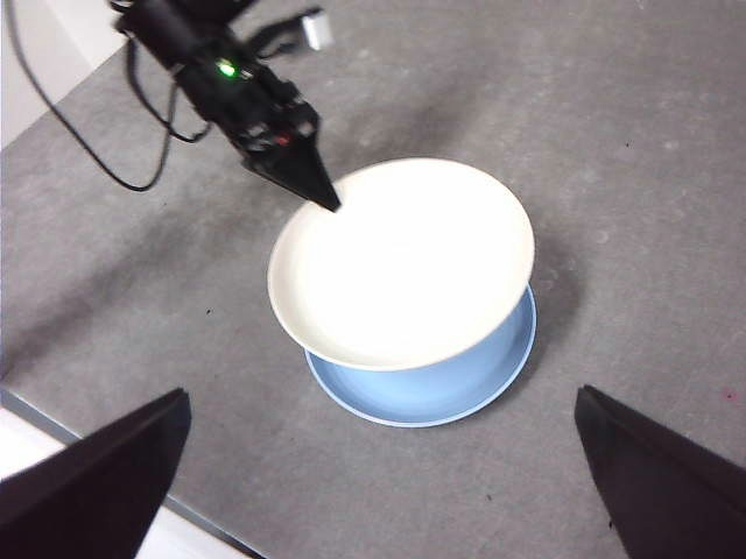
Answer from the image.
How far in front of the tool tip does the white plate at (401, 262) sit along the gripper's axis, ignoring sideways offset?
28.7 centimetres.

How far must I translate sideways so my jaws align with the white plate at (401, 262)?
Right by 1.5 centimetres.

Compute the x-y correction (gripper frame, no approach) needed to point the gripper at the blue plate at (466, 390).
Right by 6.7 centimetres / down by 16.5 centimetres.

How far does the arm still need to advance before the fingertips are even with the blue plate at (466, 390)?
25.6 centimetres.

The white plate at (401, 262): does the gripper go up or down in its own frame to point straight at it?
Down.

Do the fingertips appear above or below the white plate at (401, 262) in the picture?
Below.

